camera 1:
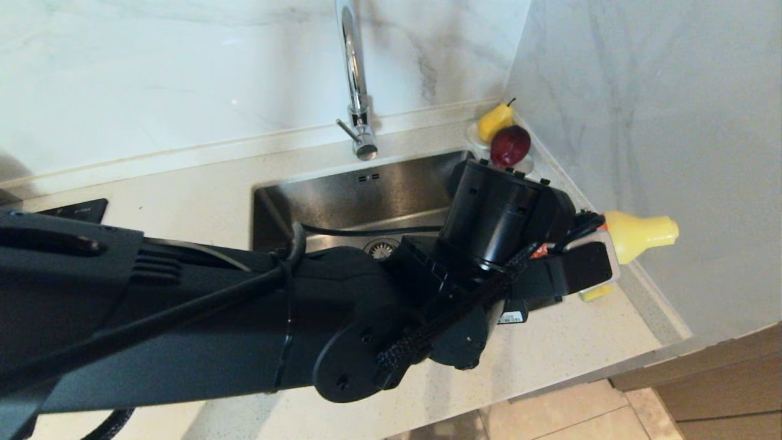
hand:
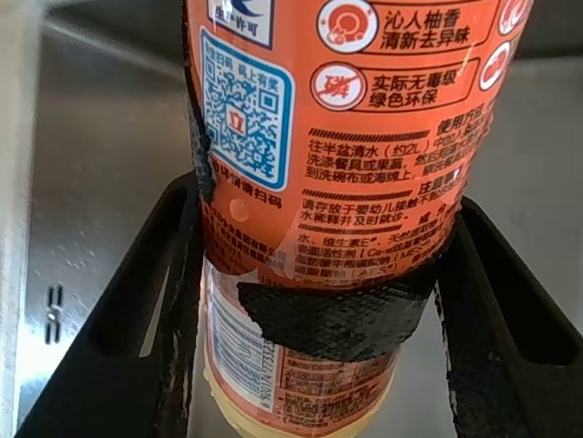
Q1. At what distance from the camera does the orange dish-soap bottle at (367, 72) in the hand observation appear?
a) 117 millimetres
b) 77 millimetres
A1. b) 77 millimetres

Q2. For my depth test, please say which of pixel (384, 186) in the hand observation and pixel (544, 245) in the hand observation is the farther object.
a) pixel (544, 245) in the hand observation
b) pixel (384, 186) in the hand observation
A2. a) pixel (544, 245) in the hand observation

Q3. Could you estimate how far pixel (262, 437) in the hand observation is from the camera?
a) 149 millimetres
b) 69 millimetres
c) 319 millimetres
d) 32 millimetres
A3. a) 149 millimetres

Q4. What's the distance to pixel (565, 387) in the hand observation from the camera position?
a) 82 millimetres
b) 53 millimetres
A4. a) 82 millimetres

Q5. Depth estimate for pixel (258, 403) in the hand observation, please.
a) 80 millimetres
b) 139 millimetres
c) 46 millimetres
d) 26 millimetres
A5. b) 139 millimetres

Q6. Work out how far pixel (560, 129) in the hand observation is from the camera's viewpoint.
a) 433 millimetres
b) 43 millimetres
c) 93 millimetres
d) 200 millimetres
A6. a) 433 millimetres

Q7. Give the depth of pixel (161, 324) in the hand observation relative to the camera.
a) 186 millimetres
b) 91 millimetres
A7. b) 91 millimetres

